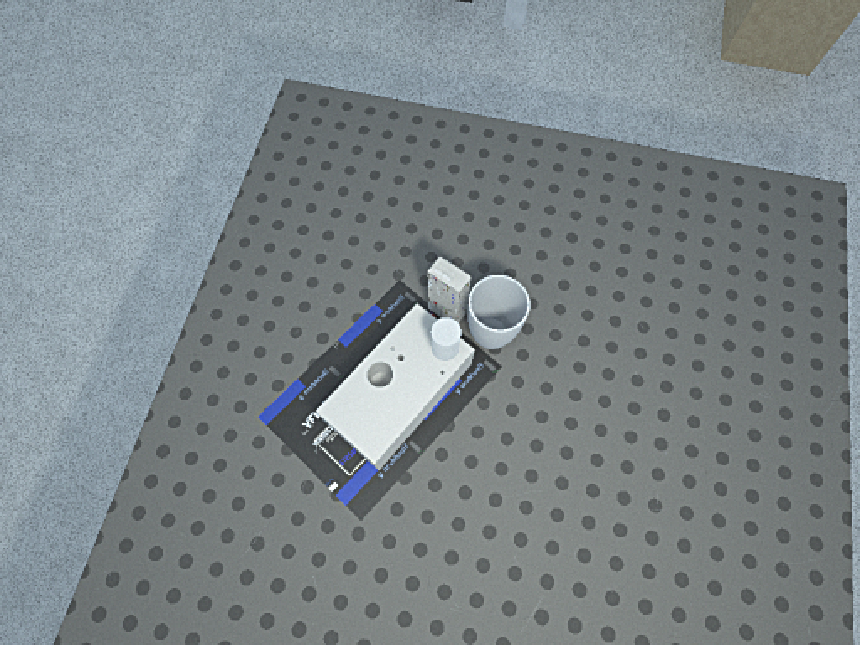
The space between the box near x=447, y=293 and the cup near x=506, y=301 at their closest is 0.3 in.
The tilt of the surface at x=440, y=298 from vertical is 0°.
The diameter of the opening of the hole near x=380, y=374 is 1.4 in.
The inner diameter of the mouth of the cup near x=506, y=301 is 3.0 in.
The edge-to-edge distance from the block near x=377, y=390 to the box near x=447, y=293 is 1.0 in.
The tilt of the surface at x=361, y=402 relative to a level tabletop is 0°.
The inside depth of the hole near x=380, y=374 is 1.9 in.
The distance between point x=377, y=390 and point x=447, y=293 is 6.4 in.
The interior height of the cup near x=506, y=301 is 4.6 in.
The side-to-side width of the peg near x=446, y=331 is 1.5 in.
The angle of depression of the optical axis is 69°.
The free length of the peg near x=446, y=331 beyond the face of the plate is 2.5 in.
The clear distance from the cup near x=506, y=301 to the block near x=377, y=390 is 0.7 in.
